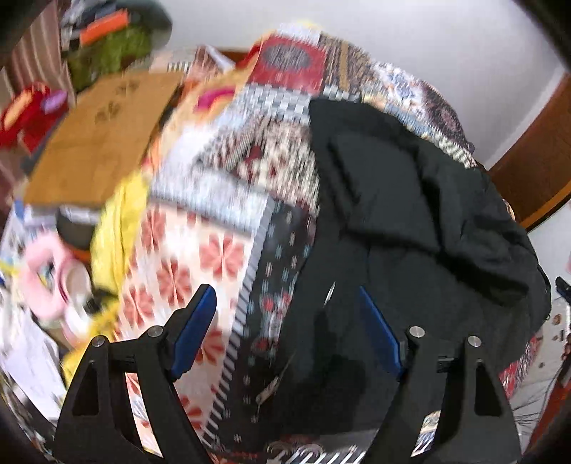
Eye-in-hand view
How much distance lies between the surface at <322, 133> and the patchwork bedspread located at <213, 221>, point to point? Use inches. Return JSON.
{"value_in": 7.3}

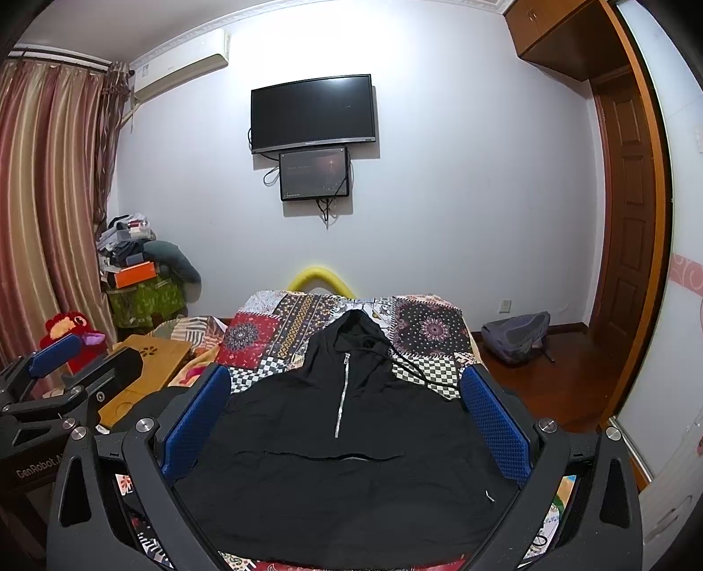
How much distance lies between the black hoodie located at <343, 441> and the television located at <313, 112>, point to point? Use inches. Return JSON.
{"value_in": 59.8}

